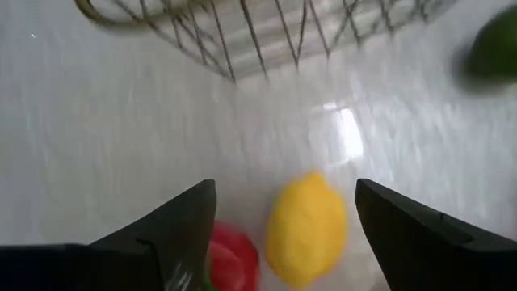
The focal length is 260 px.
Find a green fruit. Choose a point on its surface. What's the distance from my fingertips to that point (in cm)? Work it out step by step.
Where the fingertips would meet: at (285, 192), depth ≈ 10.9 cm
Green fruit: at (493, 57), depth ≈ 16.8 cm
Forward = object depth - fingertip depth = 16.8 - 10.9 = 5.9 cm
Right of the fingertips ≈ 14.0 cm
Down from the fingertips ≈ -7.7 cm
Total distance = sqrt(forward^2 + right^2 + down^2) = sqrt(5.9^2 + 14.0^2 + (-7.7)^2) = 17.0 cm
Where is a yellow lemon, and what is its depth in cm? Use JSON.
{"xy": [305, 233], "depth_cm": 14.5}
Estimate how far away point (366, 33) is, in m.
0.202
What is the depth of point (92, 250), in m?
0.041
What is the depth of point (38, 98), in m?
0.234
